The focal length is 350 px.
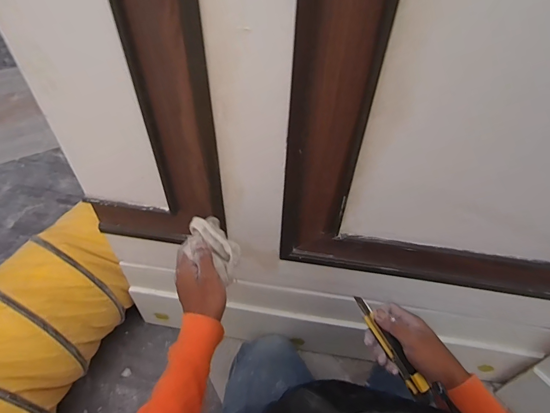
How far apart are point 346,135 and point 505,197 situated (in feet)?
0.854

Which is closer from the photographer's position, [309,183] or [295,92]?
[295,92]

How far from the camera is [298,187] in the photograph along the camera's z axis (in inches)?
21.15

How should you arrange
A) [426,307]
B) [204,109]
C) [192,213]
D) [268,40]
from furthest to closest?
[426,307] → [192,213] → [204,109] → [268,40]

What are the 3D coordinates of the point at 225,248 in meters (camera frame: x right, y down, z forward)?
(-0.077, 0.065, 0.535)

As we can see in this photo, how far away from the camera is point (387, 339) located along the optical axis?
1.645 feet

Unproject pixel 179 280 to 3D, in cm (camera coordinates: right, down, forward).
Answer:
(-13.1, 10.2, 47.8)

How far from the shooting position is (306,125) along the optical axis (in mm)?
458

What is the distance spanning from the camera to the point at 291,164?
1.655ft

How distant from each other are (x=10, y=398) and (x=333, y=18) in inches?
33.29

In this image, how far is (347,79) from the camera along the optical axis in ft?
1.342

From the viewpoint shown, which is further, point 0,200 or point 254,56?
point 0,200

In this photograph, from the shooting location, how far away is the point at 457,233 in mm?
558

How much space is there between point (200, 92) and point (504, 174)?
1.438 ft

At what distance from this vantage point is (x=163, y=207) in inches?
24.50

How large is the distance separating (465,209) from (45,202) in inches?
57.25

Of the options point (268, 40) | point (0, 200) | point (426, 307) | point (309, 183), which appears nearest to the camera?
point (268, 40)

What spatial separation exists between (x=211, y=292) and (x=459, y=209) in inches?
15.44

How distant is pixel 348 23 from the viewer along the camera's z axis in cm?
36.3

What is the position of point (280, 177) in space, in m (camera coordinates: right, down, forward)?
(0.009, -0.044, 0.529)

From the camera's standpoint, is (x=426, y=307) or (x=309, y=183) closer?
(x=309, y=183)

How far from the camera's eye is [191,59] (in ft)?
1.371

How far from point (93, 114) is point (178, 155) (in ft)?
0.445
